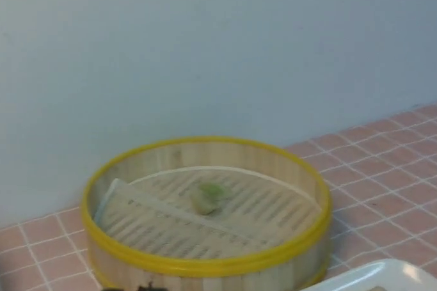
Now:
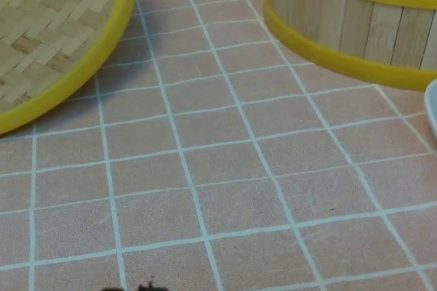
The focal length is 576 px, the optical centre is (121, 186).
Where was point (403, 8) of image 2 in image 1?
[181, 277]
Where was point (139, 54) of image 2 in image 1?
out of view
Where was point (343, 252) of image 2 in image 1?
out of view
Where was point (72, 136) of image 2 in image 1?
out of view
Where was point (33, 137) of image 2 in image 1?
out of view
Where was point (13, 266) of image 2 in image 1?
out of view
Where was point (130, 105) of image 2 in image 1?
out of view
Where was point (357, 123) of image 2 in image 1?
out of view
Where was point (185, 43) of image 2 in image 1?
out of view
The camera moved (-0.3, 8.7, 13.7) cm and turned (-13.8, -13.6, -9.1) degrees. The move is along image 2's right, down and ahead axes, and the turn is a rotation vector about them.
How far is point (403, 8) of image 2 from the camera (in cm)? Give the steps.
Same point in image 1: (181, 277)
Lens distortion: small
With the camera's turn undone = (181, 277) rotated by (13.8, 13.6, 9.1) degrees = (319, 158)
Shift in y = 158 - 8 = 150 px
Pixels from centre = 158 - 186 = -28 px
Depth = (focal length · move down - pixels from centre · move ahead) / shift = (576 · 8.7 - (-28) · 13.7) / 150 = (5011.2 - (-383.6)) / 150 = 5394.8 / 150 = 36.0 cm
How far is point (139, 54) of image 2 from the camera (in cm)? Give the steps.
Same point in image 1: out of view, so can't triangulate
Depth ≈ 47.1 cm
